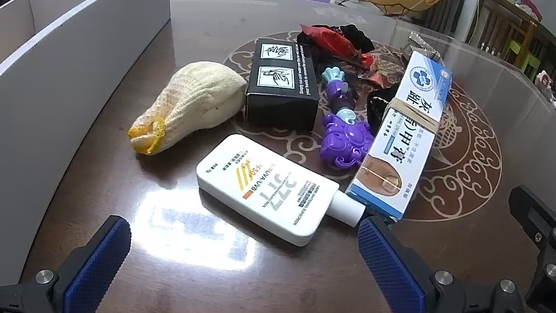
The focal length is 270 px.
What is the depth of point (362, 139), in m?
0.198
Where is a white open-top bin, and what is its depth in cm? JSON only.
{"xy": [29, 73], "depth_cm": 12.9}
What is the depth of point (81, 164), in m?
0.194
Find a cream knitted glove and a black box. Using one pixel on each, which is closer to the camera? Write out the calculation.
Cream knitted glove: at (192, 104), depth ≈ 19.5 cm
Black box: at (283, 84), depth ≈ 22.0 cm
Compare the depths: 19.5 < 22.0
Answer: cream knitted glove
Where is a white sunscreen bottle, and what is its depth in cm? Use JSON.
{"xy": [272, 188], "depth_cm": 16.9}
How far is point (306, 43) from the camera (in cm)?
29.2
